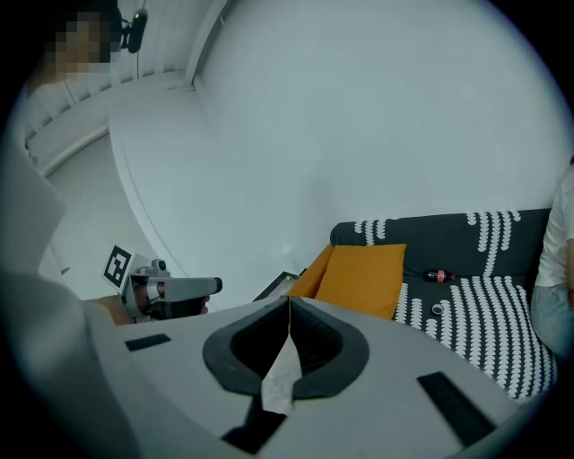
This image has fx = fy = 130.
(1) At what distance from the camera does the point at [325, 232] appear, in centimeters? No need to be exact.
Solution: 98
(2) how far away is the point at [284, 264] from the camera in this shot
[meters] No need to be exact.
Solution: 1.57
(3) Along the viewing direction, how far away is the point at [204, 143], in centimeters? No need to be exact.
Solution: 107
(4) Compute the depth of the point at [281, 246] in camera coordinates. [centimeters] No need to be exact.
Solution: 145
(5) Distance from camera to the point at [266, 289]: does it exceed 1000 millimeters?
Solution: Yes.
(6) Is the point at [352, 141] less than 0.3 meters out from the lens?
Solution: No.
